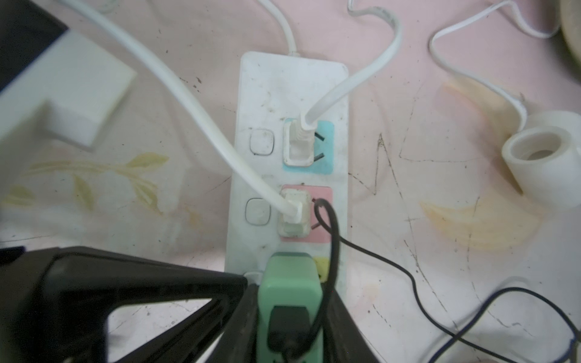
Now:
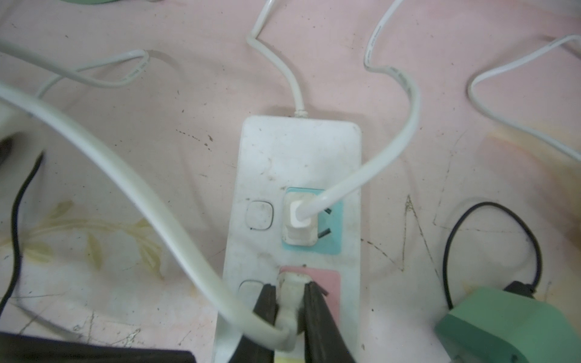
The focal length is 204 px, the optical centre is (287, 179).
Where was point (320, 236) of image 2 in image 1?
[315, 159]
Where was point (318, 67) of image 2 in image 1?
[302, 15]
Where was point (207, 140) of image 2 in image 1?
[196, 82]
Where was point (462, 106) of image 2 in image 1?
[424, 59]
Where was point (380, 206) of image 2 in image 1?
[358, 143]
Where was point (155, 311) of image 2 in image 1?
[157, 243]
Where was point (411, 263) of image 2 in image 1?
[382, 188]
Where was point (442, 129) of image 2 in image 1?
[408, 78]
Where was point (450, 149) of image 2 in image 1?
[414, 95]
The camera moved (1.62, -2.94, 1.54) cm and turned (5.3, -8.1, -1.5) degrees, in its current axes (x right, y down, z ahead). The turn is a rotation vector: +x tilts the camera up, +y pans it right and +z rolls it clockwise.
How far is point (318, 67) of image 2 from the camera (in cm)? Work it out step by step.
Match in image 1: (302, 15)
Lens distortion: small, but non-square pixels can throw off triangulation
Depth by eye ≈ 17.2 cm
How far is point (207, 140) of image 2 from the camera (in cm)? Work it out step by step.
Match in image 1: (196, 82)
Lens distortion: small, but non-square pixels can throw off triangulation
Depth by eye ≈ 16.1 cm
